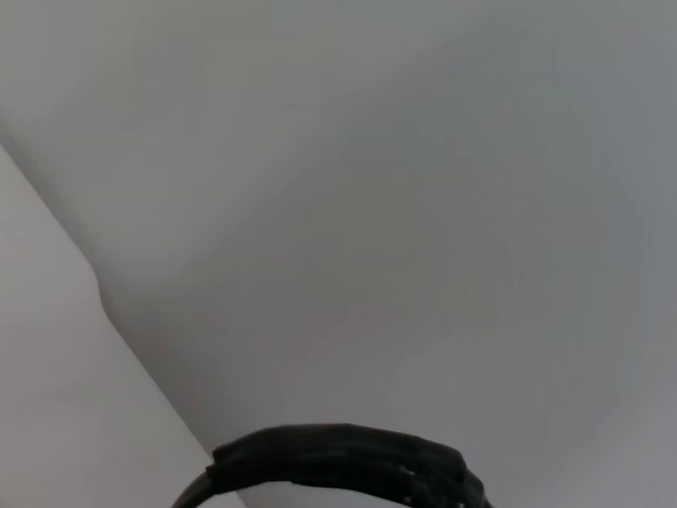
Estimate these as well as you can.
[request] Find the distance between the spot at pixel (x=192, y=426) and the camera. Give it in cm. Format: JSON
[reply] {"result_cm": 49.7}
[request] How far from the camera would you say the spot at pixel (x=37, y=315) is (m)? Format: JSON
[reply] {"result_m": 0.427}
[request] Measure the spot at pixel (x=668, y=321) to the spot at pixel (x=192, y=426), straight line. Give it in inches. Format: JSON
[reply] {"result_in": 13.3}
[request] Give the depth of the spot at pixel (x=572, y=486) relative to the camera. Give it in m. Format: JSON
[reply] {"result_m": 0.418}
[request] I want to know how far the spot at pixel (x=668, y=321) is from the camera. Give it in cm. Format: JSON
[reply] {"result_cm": 40.5}
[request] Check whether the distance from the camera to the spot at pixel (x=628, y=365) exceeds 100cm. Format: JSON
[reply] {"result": false}
